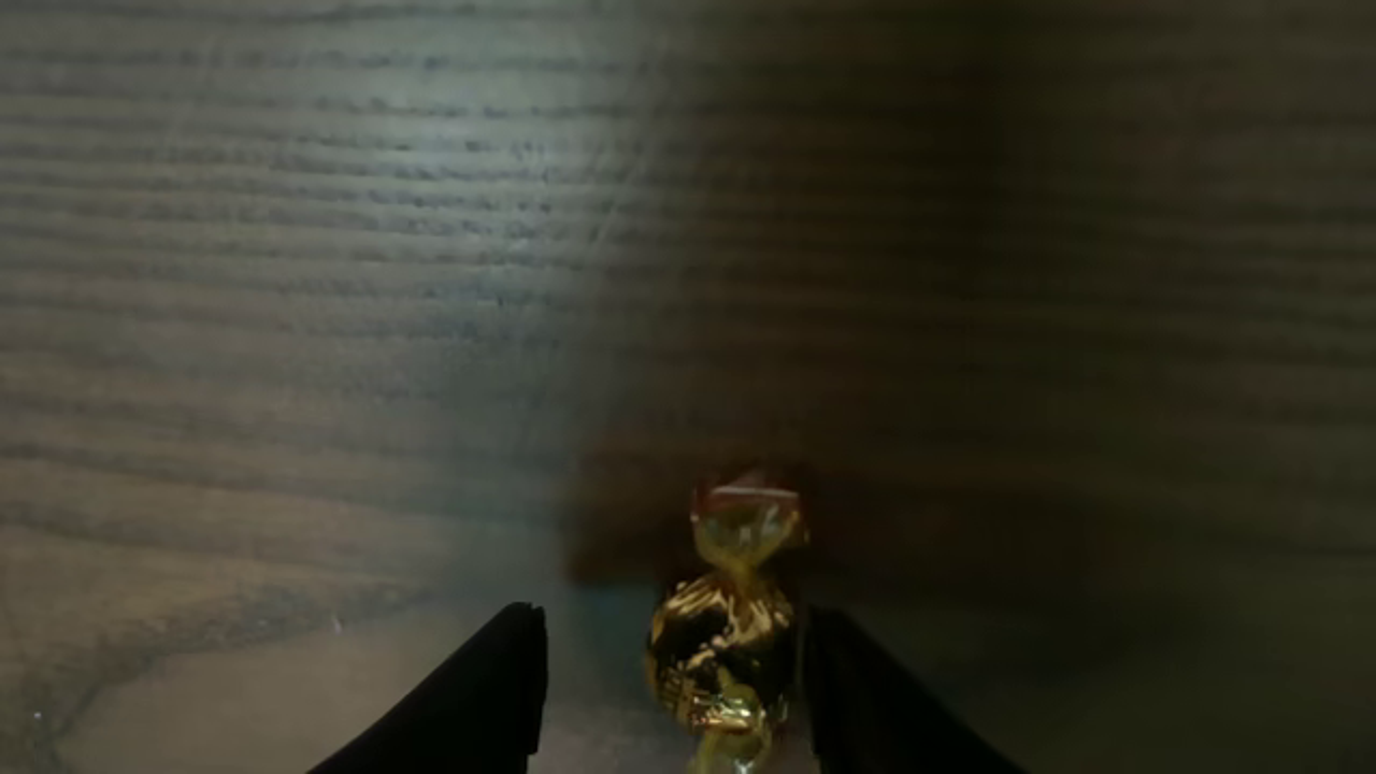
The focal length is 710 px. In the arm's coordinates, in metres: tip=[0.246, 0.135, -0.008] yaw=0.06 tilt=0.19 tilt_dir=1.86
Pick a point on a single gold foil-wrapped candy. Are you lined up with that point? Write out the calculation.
Single gold foil-wrapped candy: pixel (727, 633)
Going straight down, the gripper lands at: (686, 609)
Offset right in the picture ≈ 0.006 m
Offset up in the picture ≈ 0.005 m (as if seen from straight overhead; perspective puts the point's pixel below the landing spot)
Picture right, in the arm's axes = (cos(yaw), sin(yaw)) = (cos(0.06), sin(0.06)) = (0.998, 0.060)
Picture up, in the arm's axes = (-sin(yaw), cos(yaw)) = (-0.060, 0.998)
Move = offset right * picture right + offset up * picture up = 0.006 * (0.998, 0.060) + 0.005 * (-0.060, 0.998) = (0.006, 0.005) m
Target = tip + move = (0.246, 0.135) + (0.006, 0.005) = (0.252, 0.140) m
Length of the move = sqrt(0.006^2 + 0.005^2) = 0.008 m
Lined up (within 0.02 m)? 0.008 < 0.02, so yes
